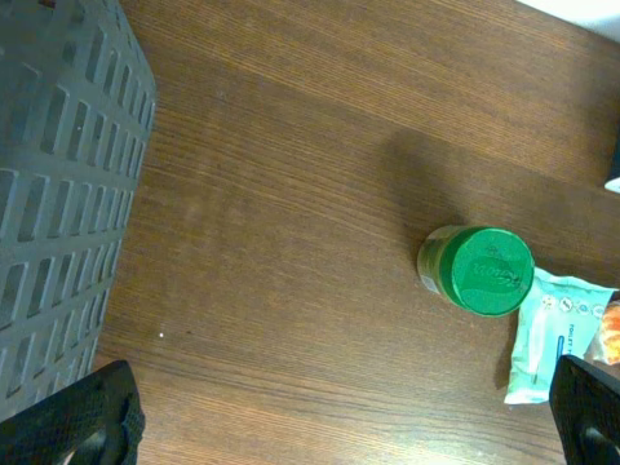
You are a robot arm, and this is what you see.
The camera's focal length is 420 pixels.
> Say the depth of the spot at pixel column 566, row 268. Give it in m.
Estimated at 0.389 m.
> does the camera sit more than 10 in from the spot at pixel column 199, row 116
yes
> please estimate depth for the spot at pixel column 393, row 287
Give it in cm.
About 38.0 cm.
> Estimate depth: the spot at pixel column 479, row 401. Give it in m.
It's 0.387 m away.
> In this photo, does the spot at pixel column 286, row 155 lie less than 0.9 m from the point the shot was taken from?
yes
